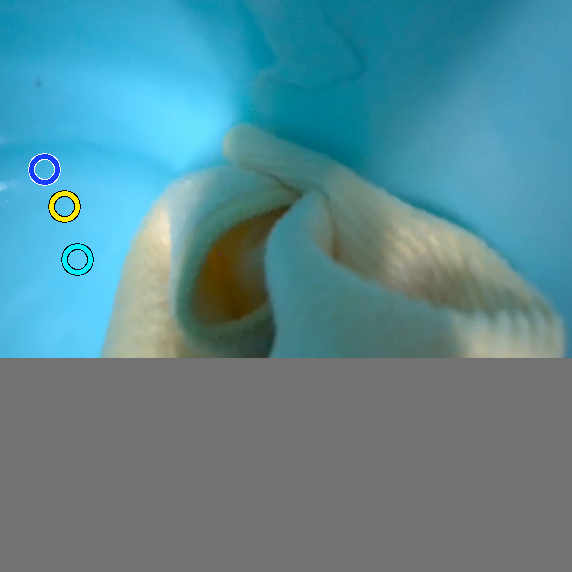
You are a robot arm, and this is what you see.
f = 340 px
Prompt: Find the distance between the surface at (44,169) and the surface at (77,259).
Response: 2.7 cm.

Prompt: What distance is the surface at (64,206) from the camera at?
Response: 11.4 cm.

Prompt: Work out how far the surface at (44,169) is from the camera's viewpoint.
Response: 11.0 cm.

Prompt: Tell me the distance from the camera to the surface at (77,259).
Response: 11.7 cm.

